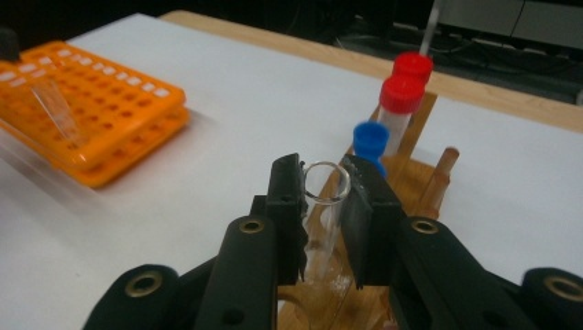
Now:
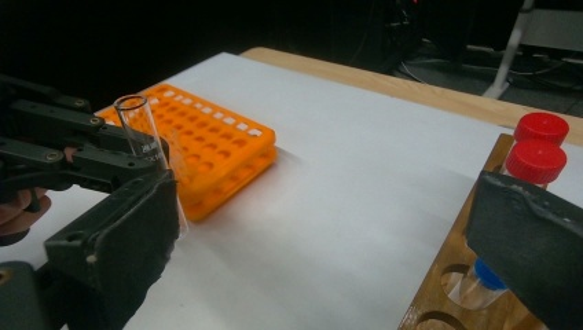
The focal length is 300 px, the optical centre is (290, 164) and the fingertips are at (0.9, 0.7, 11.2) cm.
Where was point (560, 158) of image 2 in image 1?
[418, 91]
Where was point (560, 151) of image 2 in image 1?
[419, 85]
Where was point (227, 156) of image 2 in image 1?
[129, 117]
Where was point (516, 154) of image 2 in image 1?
[387, 89]
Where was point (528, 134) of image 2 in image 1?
[399, 71]
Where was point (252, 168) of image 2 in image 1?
[160, 130]
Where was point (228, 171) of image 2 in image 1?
[129, 132]
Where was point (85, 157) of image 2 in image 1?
out of view
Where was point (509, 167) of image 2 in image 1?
[382, 101]
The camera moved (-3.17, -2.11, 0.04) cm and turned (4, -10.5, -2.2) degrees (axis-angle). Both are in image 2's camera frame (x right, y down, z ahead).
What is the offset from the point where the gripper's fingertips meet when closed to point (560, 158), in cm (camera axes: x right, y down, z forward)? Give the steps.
Match in image 1: (418, 91)
Lens distortion: small
With the camera's turn undone = (418, 91) rotated by (-4, 10.5, 2.2) degrees = (489, 113)
Disparity in x = 489 - 560 = -71 px
Pixels from centre = 489 - 290 = 199 px
Depth = (focal length · move right - pixels from centre · move ahead) / disparity = (300 · (-3.17) - 199 · 0.04) / (-71) = (-951 - 7.96) / (-71) = -958.96 / (-71) = 13.5 cm
Right of the camera ≈ 12.3 cm
Down from the camera ≈ -0.3 cm
Offset = (right, down, depth) - fingertips = (12.3, -0.3, 13.5) - (0.9, 0.7, 11.2) = (11.4, -1.0, 2.3) cm
Between the fingers? no
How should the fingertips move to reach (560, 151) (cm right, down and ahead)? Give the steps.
Match in image 1: (419, 85)
Lens distortion: small
With the camera's turn undone = (419, 85) rotated by (-4, 10.5, 2.2) degrees = (491, 107)
Disparity in x = 491 - 560 = -69 px
Pixels from centre = 491 - 290 = 201 px
Depth = (focal length · move right - pixels from centre · move ahead) / disparity = (300 · (-3.17) - 201 · 0.04) / (-69) = (-951 - 8.04) / (-69) = -959.04 / (-69) = 13.9 cm
Right of the camera = (x - centre x) · depth / focal length = (560 - 290) · 13.9 / 300 = 12.5 cm
Down from the camera = (y - centre y) · depth / focal length = (151 - 164) · 13.9 / 300 = -0.6 cm
Offset = (right, down, depth) - fingertips = (12.5, -0.6, 13.9) - (0.9, 0.7, 11.2) = (11.6, -1.3, 2.7) cm
Between the fingers? no
